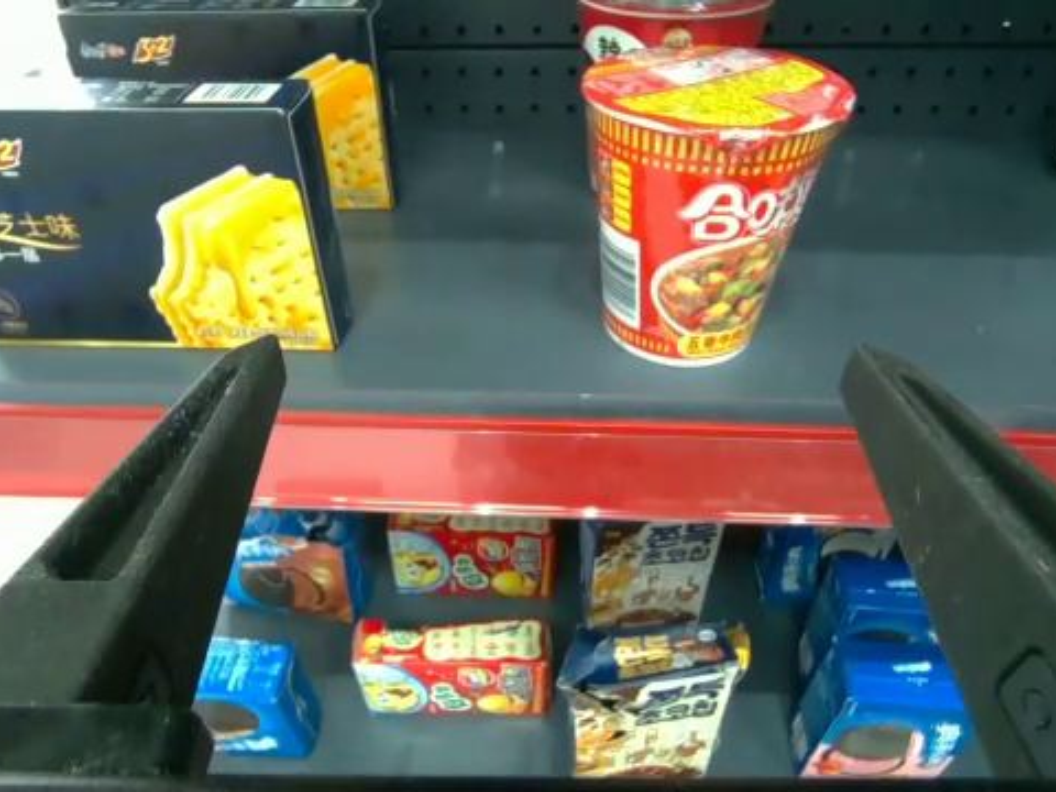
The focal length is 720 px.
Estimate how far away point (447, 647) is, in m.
0.567
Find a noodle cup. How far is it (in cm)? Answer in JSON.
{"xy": [713, 210], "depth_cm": 24.3}
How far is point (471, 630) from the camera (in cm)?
57.2
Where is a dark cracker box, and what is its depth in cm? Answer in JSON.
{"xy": [111, 221], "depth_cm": 27.6}
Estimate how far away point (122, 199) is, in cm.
27.0
